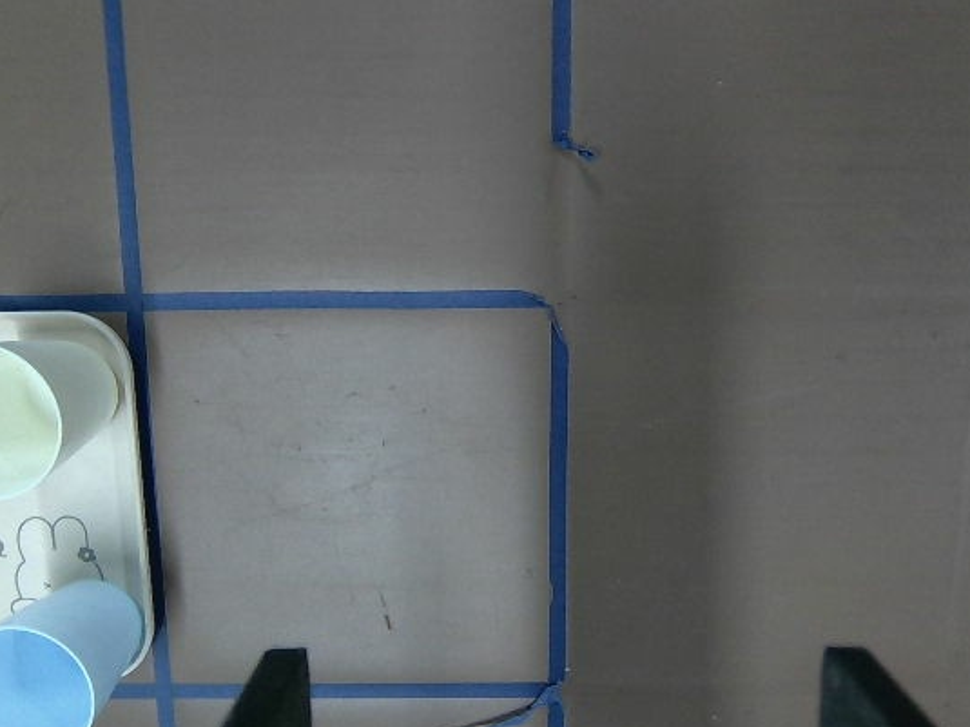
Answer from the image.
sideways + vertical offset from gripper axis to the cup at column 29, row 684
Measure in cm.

left by 28.2, down by 15.7

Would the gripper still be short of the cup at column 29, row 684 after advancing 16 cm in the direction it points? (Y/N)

Y

